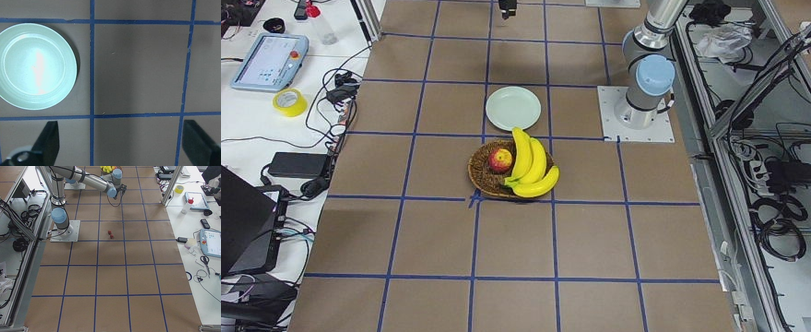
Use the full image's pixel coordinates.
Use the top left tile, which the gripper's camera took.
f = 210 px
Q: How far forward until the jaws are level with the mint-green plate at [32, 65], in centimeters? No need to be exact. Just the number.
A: 32
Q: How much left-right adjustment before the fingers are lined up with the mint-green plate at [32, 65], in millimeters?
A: left by 189
